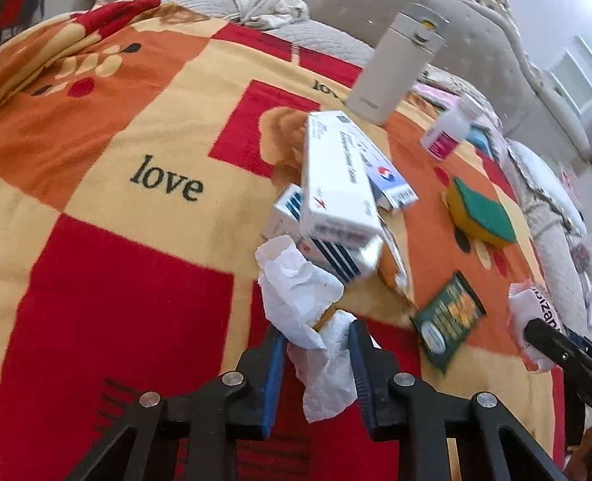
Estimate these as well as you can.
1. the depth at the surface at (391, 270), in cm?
17.7 centimetres
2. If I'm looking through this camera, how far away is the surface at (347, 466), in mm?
113 millimetres
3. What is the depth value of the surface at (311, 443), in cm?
11.7 centimetres
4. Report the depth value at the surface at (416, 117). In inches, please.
16.2 inches
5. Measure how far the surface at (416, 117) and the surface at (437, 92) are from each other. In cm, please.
66.5 centimetres
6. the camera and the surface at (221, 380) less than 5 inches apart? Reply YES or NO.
YES
